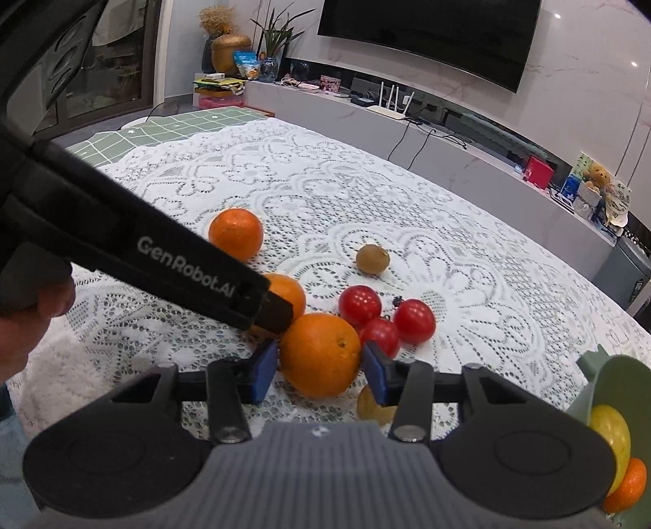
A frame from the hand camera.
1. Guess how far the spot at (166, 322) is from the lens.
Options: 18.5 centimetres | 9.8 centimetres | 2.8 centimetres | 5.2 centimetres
18.5 centimetres
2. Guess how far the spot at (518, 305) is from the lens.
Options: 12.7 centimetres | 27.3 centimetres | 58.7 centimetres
27.3 centimetres
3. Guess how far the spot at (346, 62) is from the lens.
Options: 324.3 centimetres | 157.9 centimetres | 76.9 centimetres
157.9 centimetres
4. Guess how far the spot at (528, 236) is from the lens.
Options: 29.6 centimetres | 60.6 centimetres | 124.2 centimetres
124.2 centimetres
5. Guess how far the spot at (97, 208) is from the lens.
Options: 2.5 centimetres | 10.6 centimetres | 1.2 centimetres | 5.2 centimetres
5.2 centimetres
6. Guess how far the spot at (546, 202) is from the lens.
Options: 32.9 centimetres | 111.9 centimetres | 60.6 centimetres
111.9 centimetres
